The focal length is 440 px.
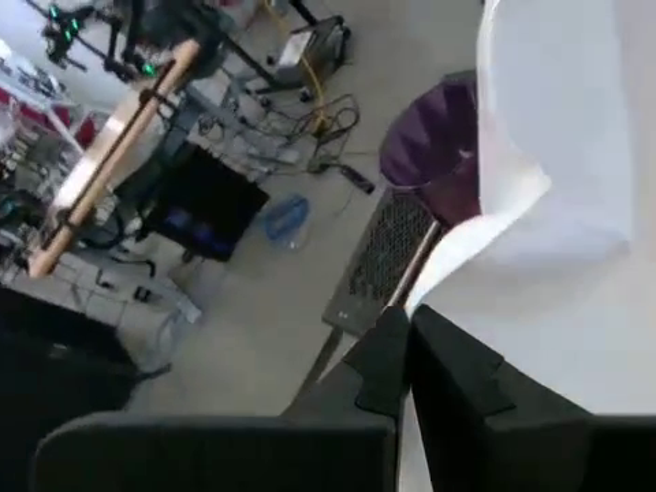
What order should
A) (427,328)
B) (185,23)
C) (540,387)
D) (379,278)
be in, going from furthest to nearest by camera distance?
(185,23) > (379,278) > (427,328) > (540,387)

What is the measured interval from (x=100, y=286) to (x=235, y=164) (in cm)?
178.7

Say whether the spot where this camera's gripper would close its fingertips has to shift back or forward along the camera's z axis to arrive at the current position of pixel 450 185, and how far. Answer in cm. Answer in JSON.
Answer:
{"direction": "forward", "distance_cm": 15.7}

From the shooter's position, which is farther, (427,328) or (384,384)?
(427,328)

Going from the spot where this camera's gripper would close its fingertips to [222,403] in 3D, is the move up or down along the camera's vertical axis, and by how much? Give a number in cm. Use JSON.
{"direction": "down", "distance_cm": 66.6}

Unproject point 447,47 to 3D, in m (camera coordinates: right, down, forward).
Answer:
(0.569, -0.943, 2.058)

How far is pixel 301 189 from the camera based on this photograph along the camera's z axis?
2348 millimetres

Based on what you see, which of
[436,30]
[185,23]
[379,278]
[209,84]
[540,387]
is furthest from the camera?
[209,84]

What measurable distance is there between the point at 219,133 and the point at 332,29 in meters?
0.95

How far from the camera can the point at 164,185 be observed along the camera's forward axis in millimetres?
2278

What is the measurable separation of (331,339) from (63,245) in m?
1.22

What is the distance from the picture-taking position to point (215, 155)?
2493 mm

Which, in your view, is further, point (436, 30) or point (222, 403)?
point (436, 30)

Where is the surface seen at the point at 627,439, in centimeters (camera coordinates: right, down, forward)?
(2.3, 1.5, 3.2)

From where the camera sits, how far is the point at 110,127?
2.25 metres

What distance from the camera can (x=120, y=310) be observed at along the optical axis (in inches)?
127.59

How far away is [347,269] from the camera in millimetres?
863

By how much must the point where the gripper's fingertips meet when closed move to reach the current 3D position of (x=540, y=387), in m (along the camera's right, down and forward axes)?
(0.011, 0.001, -0.046)

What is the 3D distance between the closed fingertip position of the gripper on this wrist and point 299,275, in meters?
1.90

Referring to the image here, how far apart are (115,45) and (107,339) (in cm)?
174.6

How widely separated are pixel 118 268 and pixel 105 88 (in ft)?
4.13

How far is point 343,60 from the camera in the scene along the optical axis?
273.4 centimetres

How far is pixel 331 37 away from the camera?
8.962 feet

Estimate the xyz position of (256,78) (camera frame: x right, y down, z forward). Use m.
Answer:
(-0.500, -1.186, 3.203)

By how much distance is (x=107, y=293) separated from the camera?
3.49 meters

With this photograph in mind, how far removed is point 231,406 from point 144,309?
4.479 ft

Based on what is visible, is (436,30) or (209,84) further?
(209,84)
